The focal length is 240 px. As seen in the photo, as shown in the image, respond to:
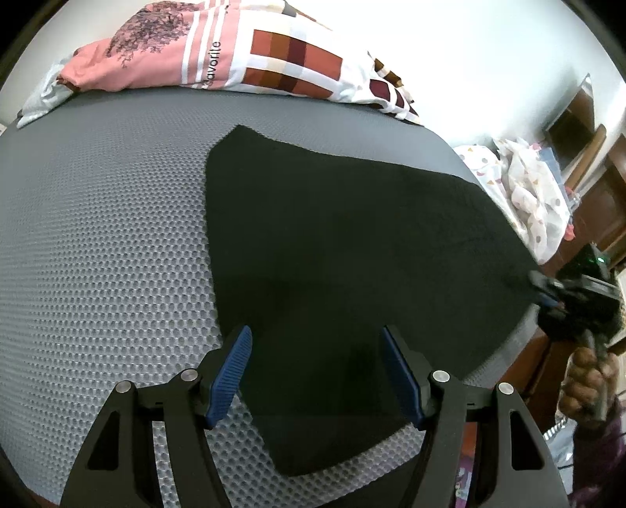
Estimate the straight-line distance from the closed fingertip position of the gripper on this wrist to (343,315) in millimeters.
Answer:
31

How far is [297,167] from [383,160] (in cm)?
16.0

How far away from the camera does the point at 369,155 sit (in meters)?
0.31

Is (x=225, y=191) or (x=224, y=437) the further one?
(x=225, y=191)

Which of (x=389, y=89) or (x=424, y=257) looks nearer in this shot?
(x=424, y=257)

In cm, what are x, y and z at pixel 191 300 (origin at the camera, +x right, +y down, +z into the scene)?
(-7.4, 2.2, 13.4)

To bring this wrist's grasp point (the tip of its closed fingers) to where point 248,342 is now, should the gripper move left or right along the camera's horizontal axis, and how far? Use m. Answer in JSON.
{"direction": "left", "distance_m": 0.032}

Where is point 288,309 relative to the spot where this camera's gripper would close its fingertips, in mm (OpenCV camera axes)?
(-15, -7, 17)

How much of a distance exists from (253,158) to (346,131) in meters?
0.18

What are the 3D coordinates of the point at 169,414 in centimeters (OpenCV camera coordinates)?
(-4.3, 4.5, 5.3)

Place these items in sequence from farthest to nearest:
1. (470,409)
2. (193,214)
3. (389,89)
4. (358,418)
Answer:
(389,89), (193,214), (358,418), (470,409)

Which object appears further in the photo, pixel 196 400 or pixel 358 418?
pixel 358 418

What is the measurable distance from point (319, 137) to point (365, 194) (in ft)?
0.40

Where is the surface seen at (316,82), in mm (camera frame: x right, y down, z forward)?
(6, -294, 310)

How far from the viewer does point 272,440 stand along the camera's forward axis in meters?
0.11

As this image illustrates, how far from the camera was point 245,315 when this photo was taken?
5.47 inches

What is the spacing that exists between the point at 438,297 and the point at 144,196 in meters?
0.26

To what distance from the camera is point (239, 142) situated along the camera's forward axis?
0.22 m

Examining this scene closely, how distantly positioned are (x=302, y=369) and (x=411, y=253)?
0.14 meters

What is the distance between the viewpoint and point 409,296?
0.18m

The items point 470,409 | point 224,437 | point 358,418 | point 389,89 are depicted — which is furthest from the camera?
point 389,89

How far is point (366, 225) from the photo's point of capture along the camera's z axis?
202mm

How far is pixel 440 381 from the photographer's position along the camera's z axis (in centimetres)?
7.0

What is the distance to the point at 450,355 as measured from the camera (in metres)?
0.16

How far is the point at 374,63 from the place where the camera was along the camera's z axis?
41.7 centimetres

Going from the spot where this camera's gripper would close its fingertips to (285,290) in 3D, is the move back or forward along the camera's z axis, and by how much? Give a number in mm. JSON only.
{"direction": "forward", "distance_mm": 23}

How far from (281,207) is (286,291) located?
7.2cm
